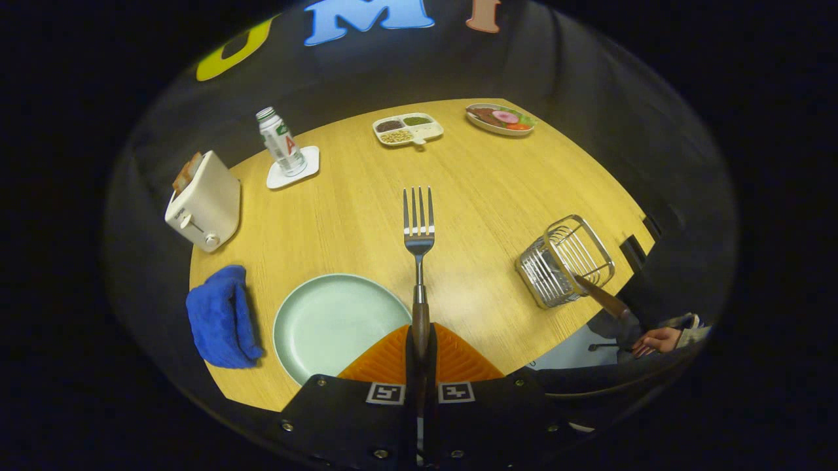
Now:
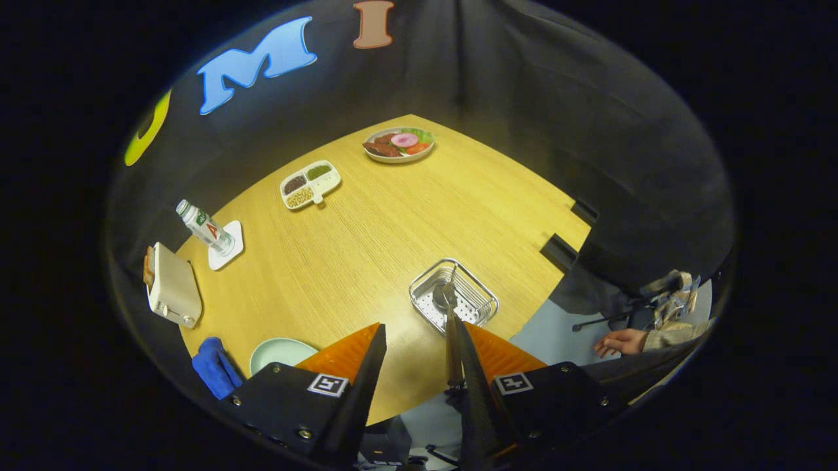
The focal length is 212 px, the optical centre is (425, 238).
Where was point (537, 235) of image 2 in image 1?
[618, 232]
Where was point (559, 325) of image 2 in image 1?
[580, 341]
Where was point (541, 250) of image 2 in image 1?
[620, 245]
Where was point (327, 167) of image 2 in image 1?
[427, 120]
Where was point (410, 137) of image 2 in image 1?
[511, 115]
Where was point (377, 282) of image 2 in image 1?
[479, 232]
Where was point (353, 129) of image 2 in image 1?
[450, 97]
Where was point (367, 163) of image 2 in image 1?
[468, 126]
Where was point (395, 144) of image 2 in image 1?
[496, 118]
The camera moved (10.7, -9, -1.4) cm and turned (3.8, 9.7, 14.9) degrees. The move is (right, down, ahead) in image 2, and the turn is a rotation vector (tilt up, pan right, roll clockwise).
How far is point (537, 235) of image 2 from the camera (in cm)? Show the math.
Same point in image 1: (618, 232)
Lens distortion: too large to triangulate
Depth ≈ 40.1 cm
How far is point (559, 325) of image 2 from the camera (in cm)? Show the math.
Same point in image 1: (580, 341)
Lens distortion: too large to triangulate
Depth ≈ 108.1 cm
